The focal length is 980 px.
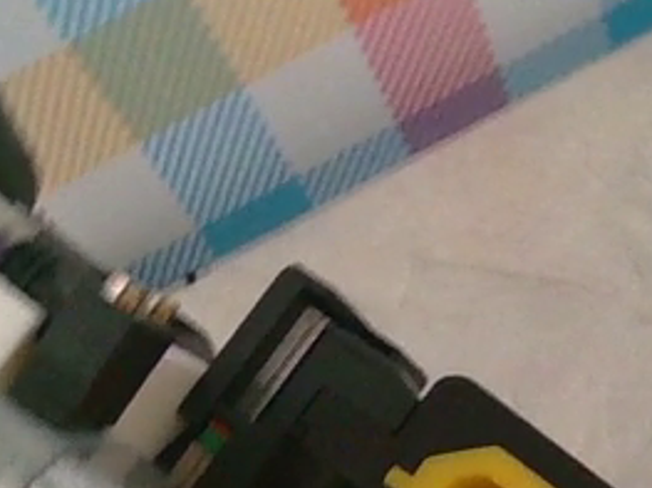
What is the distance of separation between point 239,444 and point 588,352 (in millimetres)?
385

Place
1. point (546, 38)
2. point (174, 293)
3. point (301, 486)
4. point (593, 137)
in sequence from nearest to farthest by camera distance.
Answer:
point (301, 486)
point (593, 137)
point (174, 293)
point (546, 38)

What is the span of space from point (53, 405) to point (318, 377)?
2.30 inches

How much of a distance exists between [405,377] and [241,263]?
0.543 meters

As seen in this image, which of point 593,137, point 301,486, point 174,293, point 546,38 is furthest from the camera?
point 546,38

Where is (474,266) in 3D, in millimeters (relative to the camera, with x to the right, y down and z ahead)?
(91, 14, 598)

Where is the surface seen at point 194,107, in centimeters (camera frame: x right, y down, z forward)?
(-9.3, -9.5, 71.7)

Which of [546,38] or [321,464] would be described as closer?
[321,464]

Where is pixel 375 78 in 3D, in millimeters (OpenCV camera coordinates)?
(37, -120, 739)

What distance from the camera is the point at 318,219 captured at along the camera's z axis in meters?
0.698

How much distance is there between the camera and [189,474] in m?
0.165

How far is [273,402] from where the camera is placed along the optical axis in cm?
16.7

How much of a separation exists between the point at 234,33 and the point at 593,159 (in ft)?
0.847

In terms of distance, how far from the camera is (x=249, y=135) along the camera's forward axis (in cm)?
74.0

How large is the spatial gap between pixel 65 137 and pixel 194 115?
9.1 cm

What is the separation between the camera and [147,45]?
683 mm

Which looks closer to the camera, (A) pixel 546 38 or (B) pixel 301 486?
(B) pixel 301 486

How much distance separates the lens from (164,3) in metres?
0.670

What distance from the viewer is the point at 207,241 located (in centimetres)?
78.4

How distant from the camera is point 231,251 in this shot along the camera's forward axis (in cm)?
79.3

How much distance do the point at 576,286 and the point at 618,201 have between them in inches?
2.66

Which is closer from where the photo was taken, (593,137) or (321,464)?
(321,464)

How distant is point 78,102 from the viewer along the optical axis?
0.693 meters
